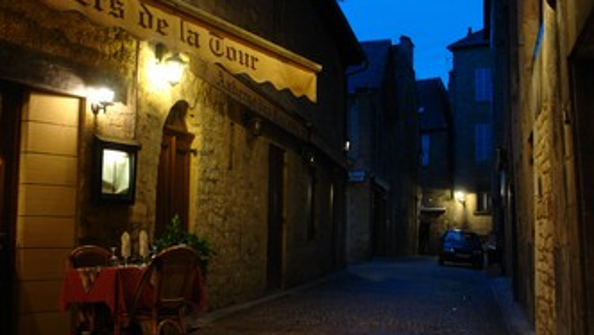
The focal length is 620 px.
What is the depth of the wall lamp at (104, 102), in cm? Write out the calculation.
Opposite edges: (102, 87), (102, 113)
Actual span ≈ 28.4 cm
Apparent span = 113 - 87 = 26 px
Distance = focal length · actual span / apparent span = 620 · 28.4 / 26 = 677.2 cm
